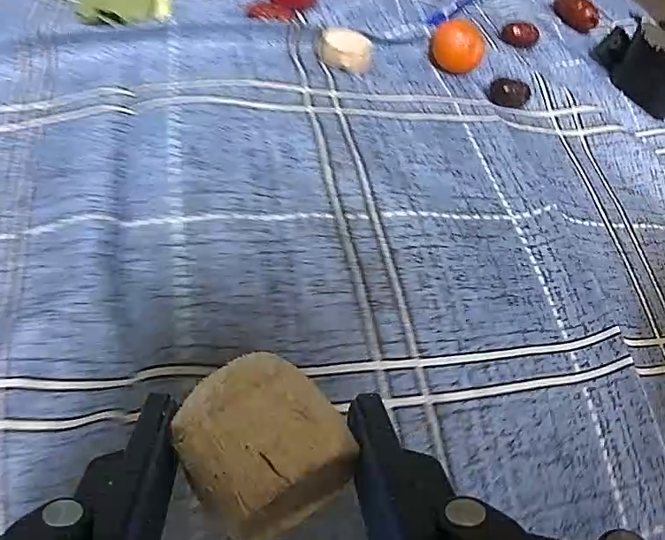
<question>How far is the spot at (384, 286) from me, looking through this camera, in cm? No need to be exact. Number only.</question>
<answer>22</answer>
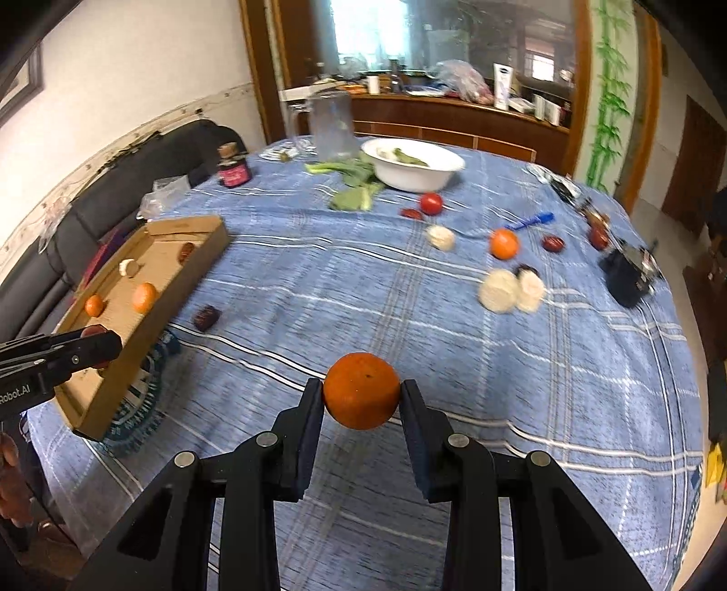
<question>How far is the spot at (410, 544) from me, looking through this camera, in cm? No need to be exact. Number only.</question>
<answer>12</answer>
